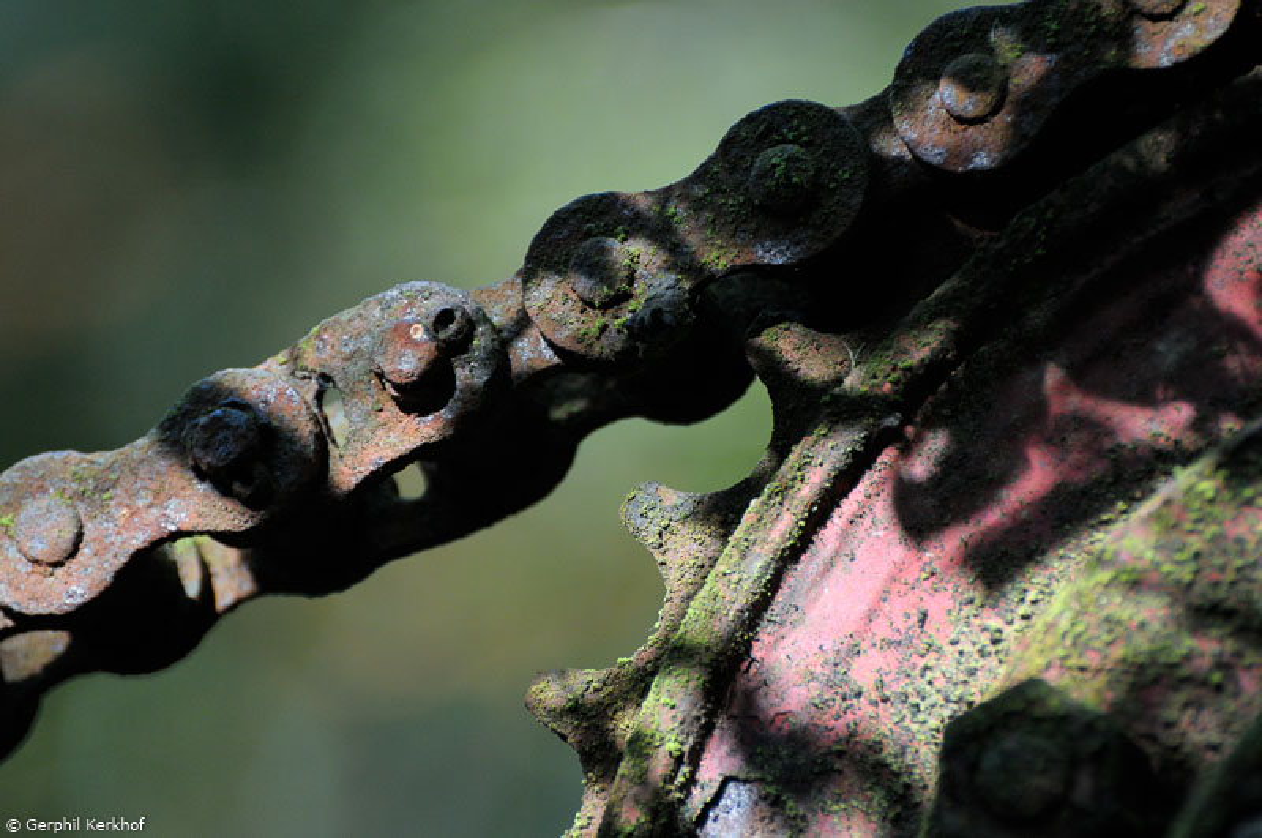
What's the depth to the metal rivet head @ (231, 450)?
roughly 182 millimetres
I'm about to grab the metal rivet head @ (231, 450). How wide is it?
roughly 10 millimetres
